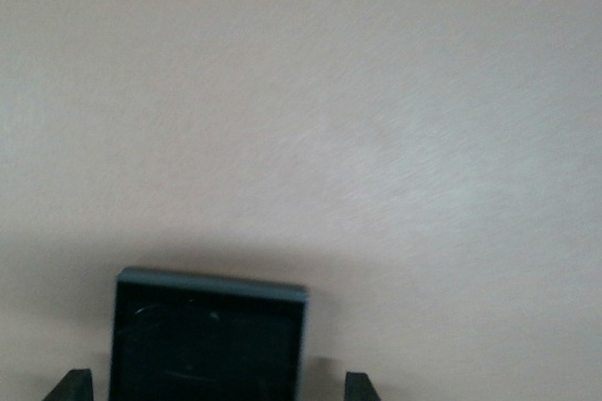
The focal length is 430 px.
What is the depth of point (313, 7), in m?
0.169
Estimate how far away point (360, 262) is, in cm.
16.8
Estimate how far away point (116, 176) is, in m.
0.176
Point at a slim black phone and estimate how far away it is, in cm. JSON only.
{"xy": [207, 346], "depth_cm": 14.9}
